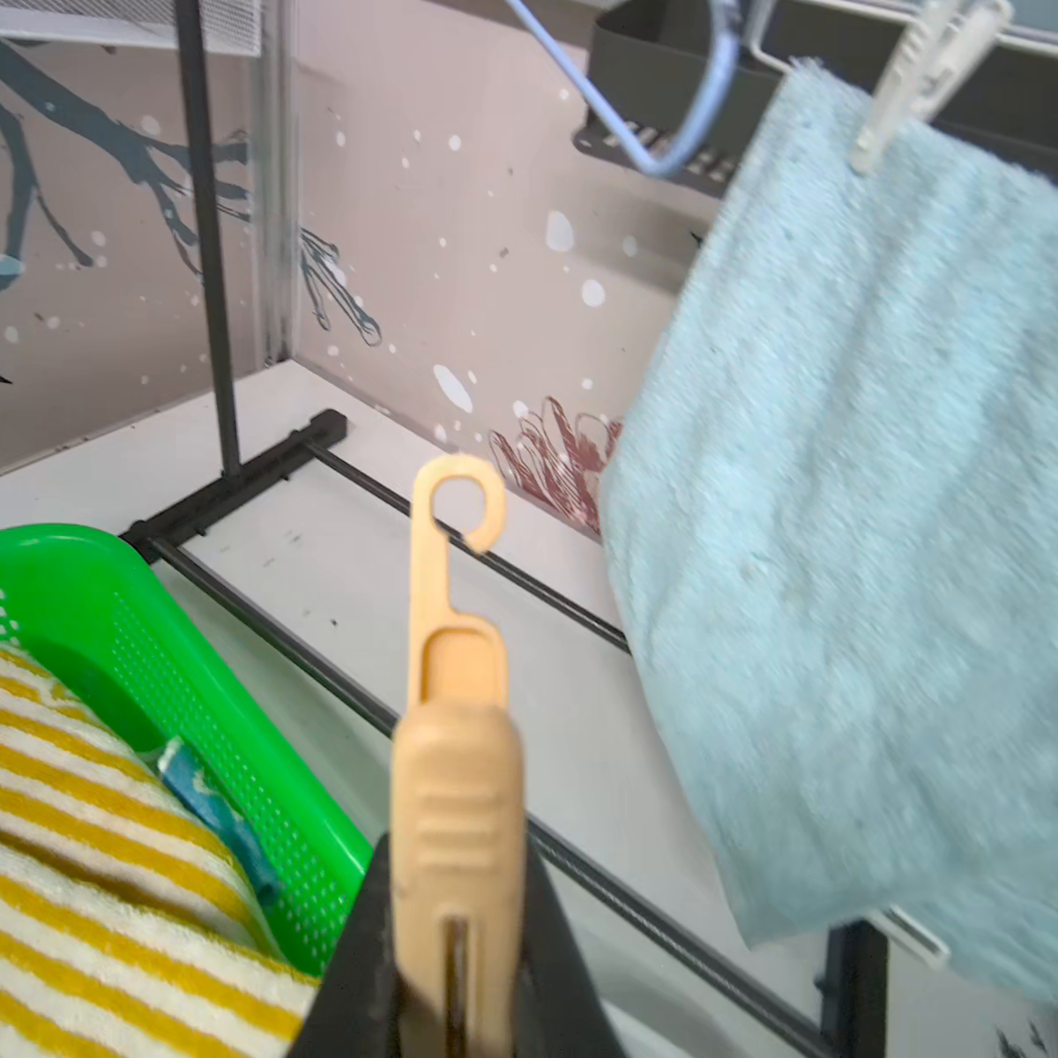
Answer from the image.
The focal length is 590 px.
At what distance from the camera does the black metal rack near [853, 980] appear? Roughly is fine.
35 centimeters
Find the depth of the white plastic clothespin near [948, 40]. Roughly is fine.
22 centimeters
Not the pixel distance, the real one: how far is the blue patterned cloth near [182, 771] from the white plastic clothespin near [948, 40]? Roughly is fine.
45 centimeters
